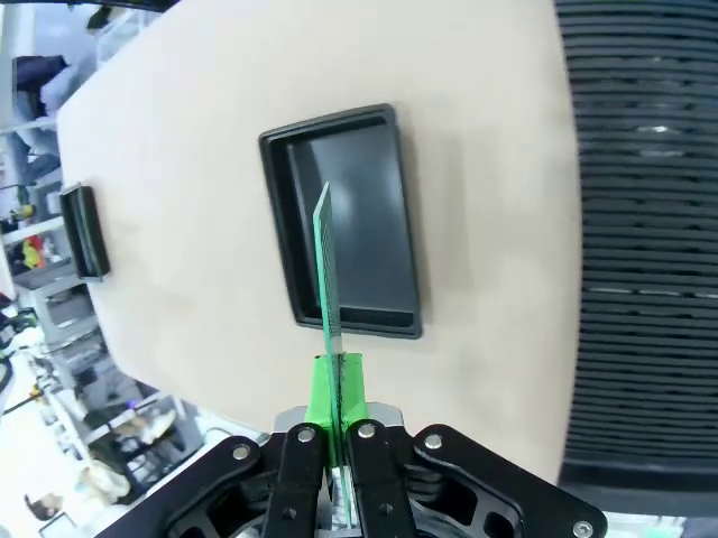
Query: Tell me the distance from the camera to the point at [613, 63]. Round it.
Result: roughly 8 inches
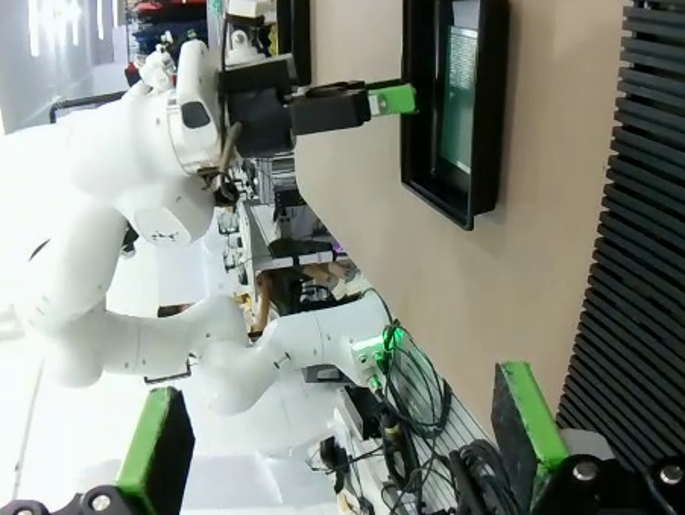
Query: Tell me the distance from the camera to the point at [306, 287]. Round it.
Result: roughly 136 inches
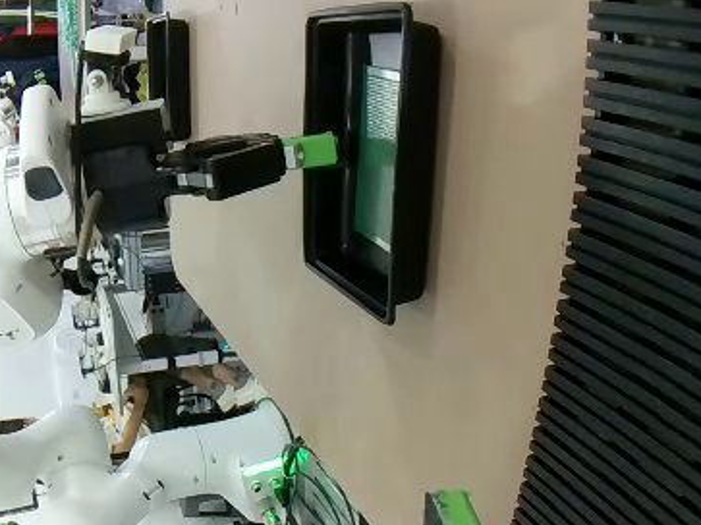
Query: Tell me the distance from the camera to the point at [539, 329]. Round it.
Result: roughly 13 inches
